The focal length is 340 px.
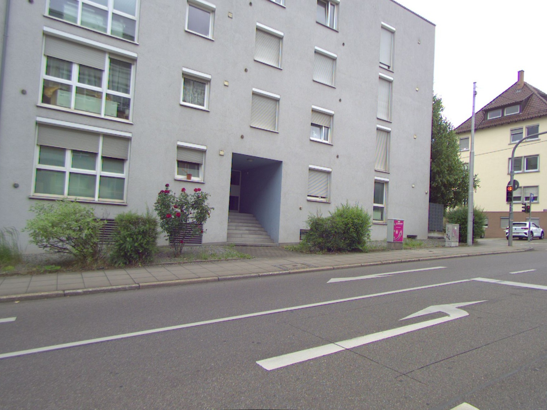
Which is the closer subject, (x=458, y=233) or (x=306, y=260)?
(x=306, y=260)

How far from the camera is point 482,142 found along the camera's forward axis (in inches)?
1464

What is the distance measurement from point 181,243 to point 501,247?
47.9 feet

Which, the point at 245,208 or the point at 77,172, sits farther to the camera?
the point at 245,208

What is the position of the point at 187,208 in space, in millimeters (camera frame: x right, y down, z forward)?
(-2716, 112, 10458)

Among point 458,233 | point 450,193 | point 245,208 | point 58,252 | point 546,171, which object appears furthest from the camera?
point 546,171

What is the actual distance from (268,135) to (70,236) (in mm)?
8694

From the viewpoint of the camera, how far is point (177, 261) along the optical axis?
31.7 ft

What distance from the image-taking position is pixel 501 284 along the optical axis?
294 inches

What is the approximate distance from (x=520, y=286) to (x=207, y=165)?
33.5ft

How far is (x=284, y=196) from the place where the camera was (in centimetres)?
1511

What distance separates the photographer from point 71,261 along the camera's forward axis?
8749 mm

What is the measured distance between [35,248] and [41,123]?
3740 mm

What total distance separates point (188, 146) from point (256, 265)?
5.78m

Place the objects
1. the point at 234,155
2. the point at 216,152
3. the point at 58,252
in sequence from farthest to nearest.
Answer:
the point at 234,155
the point at 216,152
the point at 58,252

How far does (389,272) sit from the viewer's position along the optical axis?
9227 millimetres

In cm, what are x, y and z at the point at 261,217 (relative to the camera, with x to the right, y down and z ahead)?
(-62, 56, 1613)

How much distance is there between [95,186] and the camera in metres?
11.2

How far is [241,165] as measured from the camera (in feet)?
57.5

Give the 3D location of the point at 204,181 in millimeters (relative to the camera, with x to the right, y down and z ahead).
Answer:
(-2694, -884, 13077)

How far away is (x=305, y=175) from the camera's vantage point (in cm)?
1583

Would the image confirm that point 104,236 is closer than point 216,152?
Yes

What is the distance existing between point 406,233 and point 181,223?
1443 cm
